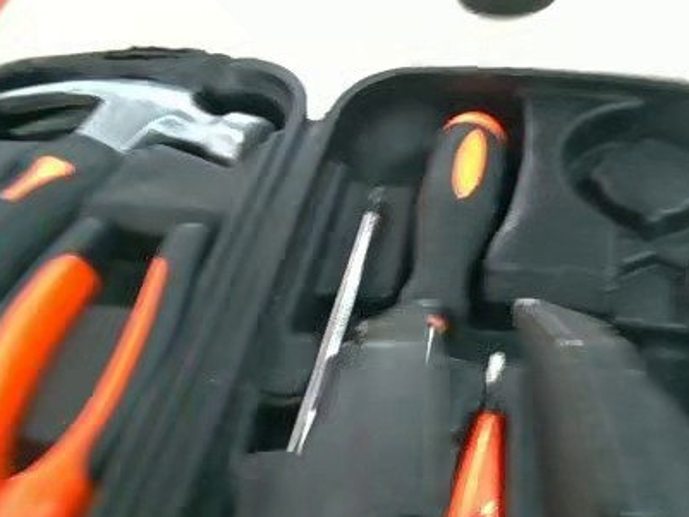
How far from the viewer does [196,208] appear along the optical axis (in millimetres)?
216

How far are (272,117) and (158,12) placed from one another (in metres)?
0.144

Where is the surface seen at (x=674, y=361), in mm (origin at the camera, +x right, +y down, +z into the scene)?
(87, 27, 170)

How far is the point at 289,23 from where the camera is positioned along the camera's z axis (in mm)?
330

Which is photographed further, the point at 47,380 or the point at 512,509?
the point at 47,380

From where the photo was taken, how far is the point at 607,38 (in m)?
0.284

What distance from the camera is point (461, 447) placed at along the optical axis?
15.7cm

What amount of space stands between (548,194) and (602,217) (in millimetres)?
17

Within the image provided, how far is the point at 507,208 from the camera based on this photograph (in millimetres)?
203

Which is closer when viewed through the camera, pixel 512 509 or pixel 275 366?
pixel 512 509

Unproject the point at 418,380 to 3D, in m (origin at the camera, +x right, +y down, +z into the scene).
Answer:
(0.008, 0.013, 0.072)

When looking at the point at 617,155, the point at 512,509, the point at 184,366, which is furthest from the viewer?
the point at 617,155

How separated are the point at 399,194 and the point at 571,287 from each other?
6.5 centimetres

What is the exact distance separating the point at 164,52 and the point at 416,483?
0.783 feet

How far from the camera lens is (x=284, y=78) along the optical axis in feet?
0.824

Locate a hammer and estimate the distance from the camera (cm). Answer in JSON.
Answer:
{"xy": [155, 129], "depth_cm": 24.9}

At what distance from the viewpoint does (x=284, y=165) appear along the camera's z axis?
0.722 ft

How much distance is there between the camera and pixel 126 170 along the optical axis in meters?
0.233
